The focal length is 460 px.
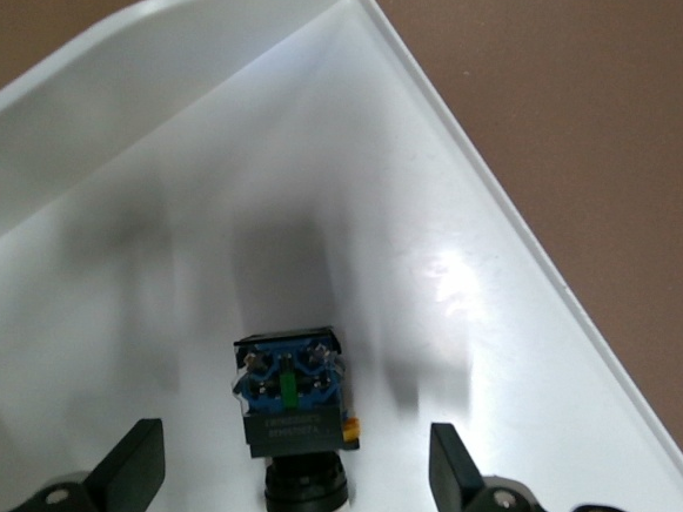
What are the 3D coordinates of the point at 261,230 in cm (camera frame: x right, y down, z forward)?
(-3.1, -1.0, 17.4)

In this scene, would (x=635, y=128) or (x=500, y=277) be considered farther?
(x=635, y=128)

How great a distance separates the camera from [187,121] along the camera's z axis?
0.17 meters

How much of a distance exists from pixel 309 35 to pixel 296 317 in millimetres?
107

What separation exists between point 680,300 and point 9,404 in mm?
321

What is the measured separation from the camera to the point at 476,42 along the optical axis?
24.8cm

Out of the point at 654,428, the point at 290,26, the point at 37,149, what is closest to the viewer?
the point at 37,149

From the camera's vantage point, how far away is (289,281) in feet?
0.57

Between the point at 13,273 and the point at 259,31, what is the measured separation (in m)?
0.13

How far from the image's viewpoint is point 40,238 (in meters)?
0.18

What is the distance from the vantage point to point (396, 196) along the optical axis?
17.2 cm

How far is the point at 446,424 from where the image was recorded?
0.465 ft

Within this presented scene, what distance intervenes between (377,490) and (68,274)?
147 mm

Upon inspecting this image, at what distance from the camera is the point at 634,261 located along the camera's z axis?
24.3cm

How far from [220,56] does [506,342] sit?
0.478 feet

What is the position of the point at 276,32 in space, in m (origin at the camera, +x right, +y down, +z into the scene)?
(-0.024, -0.082, 0.167)

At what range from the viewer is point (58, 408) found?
0.17 meters

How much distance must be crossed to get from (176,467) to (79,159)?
122 millimetres

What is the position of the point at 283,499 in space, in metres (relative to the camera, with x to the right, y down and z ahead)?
(-0.019, 0.079, 0.145)

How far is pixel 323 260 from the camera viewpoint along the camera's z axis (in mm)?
173

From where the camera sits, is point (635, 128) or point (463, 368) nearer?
point (463, 368)

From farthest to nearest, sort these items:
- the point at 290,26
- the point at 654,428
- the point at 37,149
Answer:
the point at 654,428 > the point at 290,26 > the point at 37,149

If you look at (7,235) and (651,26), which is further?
(651,26)
